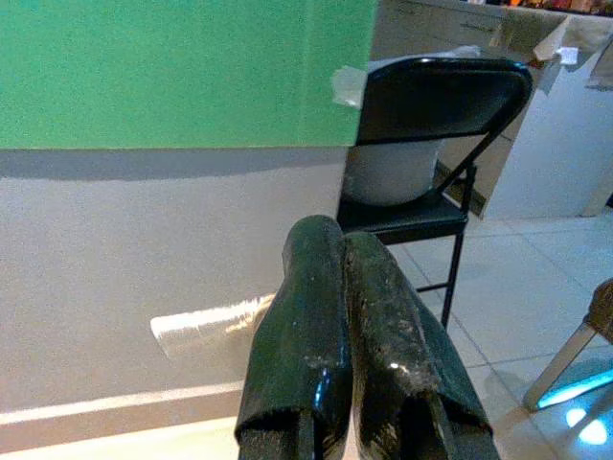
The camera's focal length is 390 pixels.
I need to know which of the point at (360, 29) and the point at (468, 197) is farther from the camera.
The point at (468, 197).
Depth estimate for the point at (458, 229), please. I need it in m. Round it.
0.86 m.
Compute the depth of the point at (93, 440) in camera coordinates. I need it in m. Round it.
0.74 m.
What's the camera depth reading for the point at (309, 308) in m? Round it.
0.06 m.
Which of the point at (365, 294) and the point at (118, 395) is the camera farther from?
The point at (118, 395).
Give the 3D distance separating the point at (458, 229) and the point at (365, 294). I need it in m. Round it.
0.86 m.
